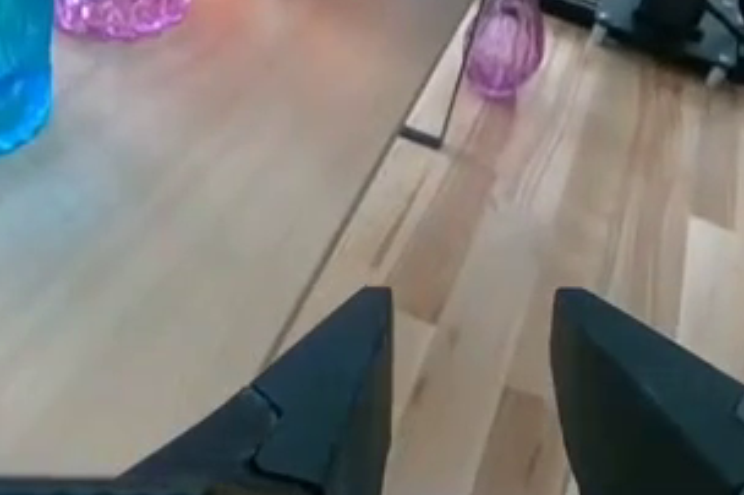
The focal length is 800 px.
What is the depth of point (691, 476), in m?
0.066
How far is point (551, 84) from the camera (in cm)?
63.7
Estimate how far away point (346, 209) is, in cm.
28.4
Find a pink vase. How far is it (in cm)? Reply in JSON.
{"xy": [507, 33], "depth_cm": 57.9}
